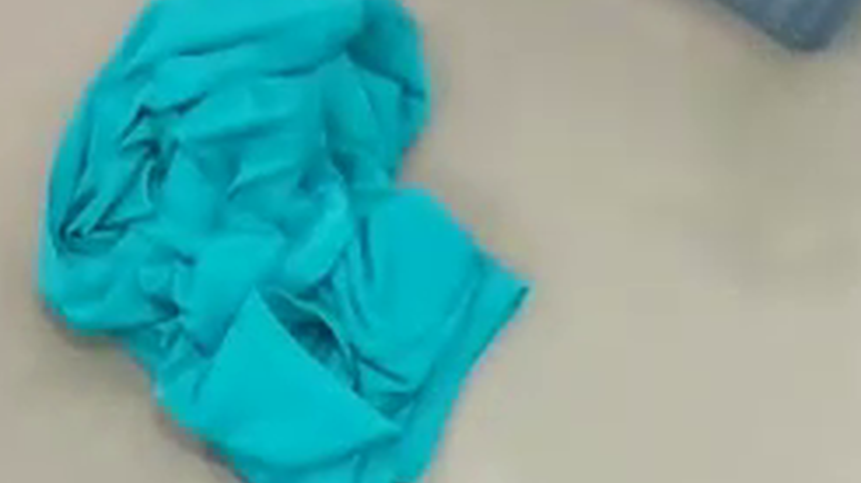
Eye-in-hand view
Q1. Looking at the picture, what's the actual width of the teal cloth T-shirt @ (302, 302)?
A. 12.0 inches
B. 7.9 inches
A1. B.

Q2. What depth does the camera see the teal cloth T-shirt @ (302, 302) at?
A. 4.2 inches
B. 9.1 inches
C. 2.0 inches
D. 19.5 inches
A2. D.

